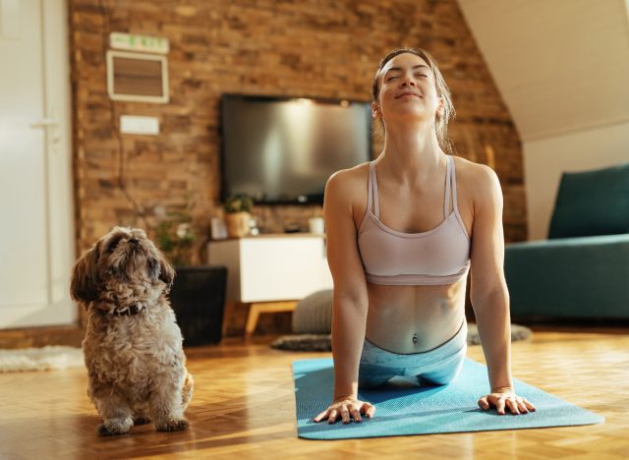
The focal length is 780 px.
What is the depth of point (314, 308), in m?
4.635
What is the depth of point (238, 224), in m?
5.219
